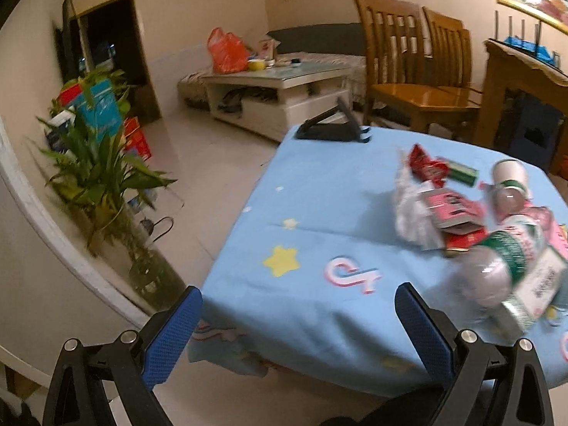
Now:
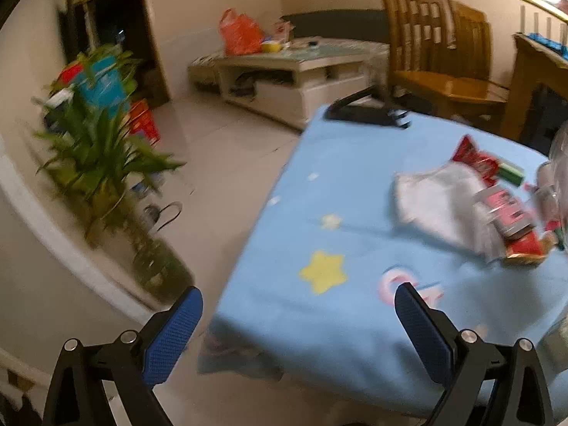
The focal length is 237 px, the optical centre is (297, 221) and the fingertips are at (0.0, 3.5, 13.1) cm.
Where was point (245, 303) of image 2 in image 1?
[221, 287]
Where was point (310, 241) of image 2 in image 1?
[273, 239]
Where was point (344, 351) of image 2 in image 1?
[294, 318]
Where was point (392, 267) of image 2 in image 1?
[337, 256]
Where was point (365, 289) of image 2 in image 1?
[313, 272]
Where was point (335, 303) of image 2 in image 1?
[289, 283]
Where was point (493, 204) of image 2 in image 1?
[433, 203]
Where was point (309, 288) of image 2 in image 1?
[270, 273]
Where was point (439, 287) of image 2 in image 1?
[376, 271]
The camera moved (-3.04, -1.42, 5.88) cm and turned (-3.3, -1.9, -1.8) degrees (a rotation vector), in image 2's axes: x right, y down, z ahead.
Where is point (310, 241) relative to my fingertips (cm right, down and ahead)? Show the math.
Same point in image 1: (273, 239)
Lens distortion: small
Corrected for the turn = (273, 239) rotated by (3.3, 1.9, 1.8) degrees = (281, 225)
Shift in x = 281 - 310 = -29 px
Pixels from centre = 281 - 297 = -16 px
Depth = (focal length * move right - pixels from centre * move ahead) / shift = (237 * (-3.04) - (-16) * 5.88) / (-29) = (-720.48 - (-94.08)) / (-29) = -626.4 / (-29) = 21.6 cm
Right of the camera = (x - centre x) * depth / focal length = (310 - 297) * 21.6 / 237 = 1.2 cm
Down from the camera = (y - centre y) * depth / focal length = (241 - 221) * 21.6 / 237 = 1.8 cm
Offset = (right, down, depth) - fingertips = (1.2, 1.8, 21.6) - (0.0, 3.5, 13.1) = (1.2, -1.7, 8.5) cm
If I closed now, would that point be between the fingertips? no
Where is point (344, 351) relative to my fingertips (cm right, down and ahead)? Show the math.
Same point in image 1: (294, 318)
Lens distortion: too large to triangulate
Estimated depth ~ 14.6 cm
Right of the camera ~ 3.3 cm
Down from the camera ~ 9.1 cm
Offset = (right, down, depth) - fingertips = (3.3, 9.1, 14.6) - (0.0, 3.5, 13.1) = (3.3, 5.6, 1.5) cm
If I closed now, would that point be between the fingertips? no
